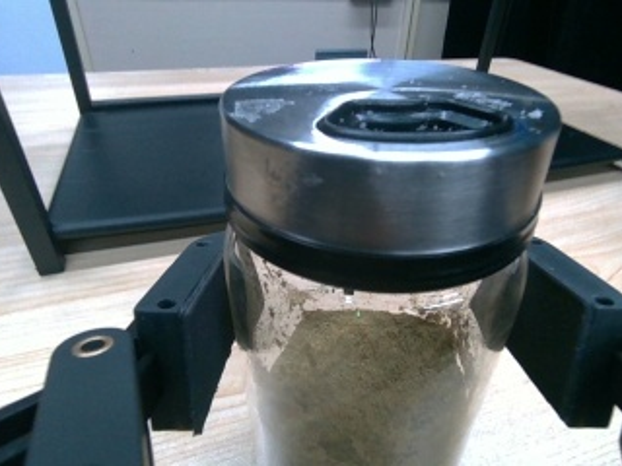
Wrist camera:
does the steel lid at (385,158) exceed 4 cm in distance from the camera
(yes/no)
yes
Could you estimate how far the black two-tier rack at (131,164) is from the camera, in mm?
about 287 mm
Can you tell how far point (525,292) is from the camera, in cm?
about 9.1 cm
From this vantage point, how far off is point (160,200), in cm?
about 24.8 cm
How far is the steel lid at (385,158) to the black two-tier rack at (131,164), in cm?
about 26.8 cm
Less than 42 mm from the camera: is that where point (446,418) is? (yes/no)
no
